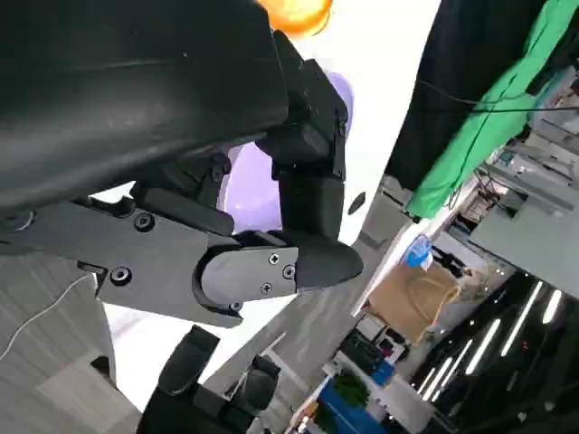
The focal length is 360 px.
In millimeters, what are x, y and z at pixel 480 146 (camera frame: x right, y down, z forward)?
(471, -184, 894)

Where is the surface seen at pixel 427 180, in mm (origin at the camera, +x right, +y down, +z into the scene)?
(327, -94, 876)

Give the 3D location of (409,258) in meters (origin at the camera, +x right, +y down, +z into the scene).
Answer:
(0.428, 0.149, 1.328)

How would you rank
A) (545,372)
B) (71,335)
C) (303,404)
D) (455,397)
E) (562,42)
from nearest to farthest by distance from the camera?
(562,42)
(71,335)
(303,404)
(545,372)
(455,397)

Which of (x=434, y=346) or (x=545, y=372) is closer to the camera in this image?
(x=545, y=372)

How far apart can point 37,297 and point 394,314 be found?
47.86 inches

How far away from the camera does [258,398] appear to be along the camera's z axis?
28.6 centimetres

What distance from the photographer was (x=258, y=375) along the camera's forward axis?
0.959 ft

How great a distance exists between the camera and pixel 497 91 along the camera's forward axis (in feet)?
2.243

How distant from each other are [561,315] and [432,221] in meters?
4.339

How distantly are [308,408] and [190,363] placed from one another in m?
3.731

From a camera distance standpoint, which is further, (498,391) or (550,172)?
(550,172)

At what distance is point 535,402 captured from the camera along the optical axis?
3.895 meters

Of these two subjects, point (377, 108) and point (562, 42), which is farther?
point (562, 42)

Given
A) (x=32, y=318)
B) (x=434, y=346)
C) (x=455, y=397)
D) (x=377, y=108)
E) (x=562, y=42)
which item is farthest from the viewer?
(x=434, y=346)

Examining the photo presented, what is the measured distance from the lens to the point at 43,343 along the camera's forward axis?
123.4 cm

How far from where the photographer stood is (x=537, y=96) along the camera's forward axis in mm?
998

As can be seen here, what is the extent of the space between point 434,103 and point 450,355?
6.147 m

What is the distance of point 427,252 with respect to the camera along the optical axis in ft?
4.287

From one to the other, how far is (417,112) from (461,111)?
0.096 meters

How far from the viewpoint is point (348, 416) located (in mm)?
5618

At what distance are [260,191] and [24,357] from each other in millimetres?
1299

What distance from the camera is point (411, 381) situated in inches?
232.77
